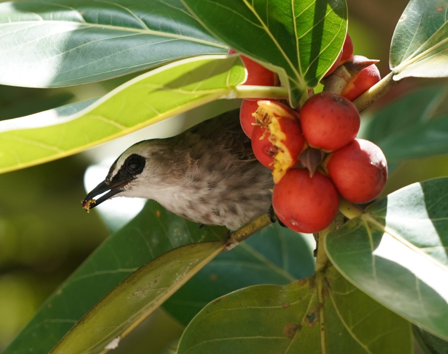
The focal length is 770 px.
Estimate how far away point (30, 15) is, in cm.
36.7
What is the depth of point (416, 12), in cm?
32.8
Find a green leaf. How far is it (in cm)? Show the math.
Position in the image: (297, 320)
Edges: (187, 326), (404, 320)
Span in the image = √((404 - 187)² + (326 - 320)²) = 217 px
True span ≈ 9.3 cm
Depth = focal length · true span / span in the image = 770 · 9.3 / 217 = 33.0 cm
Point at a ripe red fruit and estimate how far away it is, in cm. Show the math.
Position in the image: (282, 134)
Edges: (273, 101), (289, 168)
Span in the image = √((289 - 273)² + (168 - 101)²) = 69 px
True span ≈ 2.5 cm
Depth = focal length · true span / span in the image = 770 · 2.5 / 69 = 27.9 cm
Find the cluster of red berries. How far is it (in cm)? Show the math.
Position in the image: (316, 145)
Edges: (320, 230), (347, 35)
Span in the image = √((347 - 320)² + (230 - 35)²) = 197 px
True span ≈ 7.2 cm
Depth = focal length · true span / span in the image = 770 · 7.2 / 197 = 28.1 cm
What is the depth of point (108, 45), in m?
0.356
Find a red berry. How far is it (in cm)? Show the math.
Position in the image: (305, 201)
Edges: (274, 185), (335, 215)
Span in the image = √((335 - 274)² + (215 - 185)²) = 68 px
True span ≈ 2.5 cm
Depth = focal length · true span / span in the image = 770 · 2.5 / 68 = 28.3 cm
